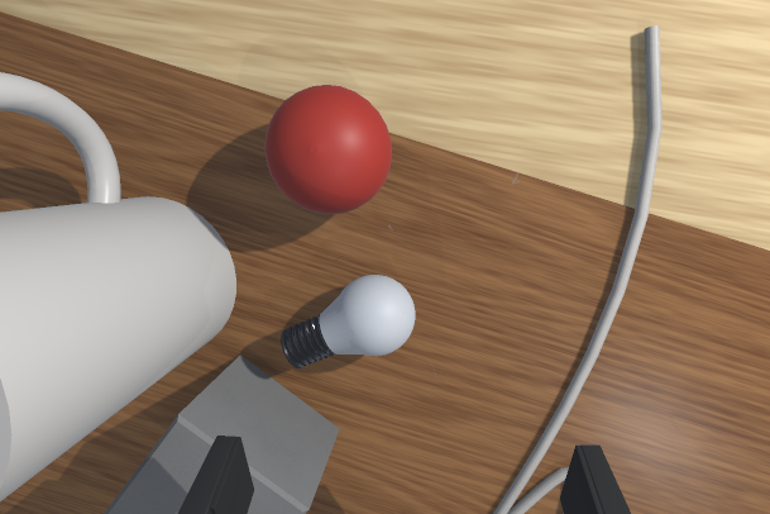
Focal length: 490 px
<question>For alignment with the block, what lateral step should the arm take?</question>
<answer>4.7 cm left</answer>
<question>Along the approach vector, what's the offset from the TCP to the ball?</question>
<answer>~6.1 cm</answer>
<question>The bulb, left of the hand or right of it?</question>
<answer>left</answer>
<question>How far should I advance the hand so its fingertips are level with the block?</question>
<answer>~2.7 cm</answer>
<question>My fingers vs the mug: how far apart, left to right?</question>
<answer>7.9 cm left</answer>
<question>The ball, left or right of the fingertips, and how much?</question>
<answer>2.5 cm left</answer>
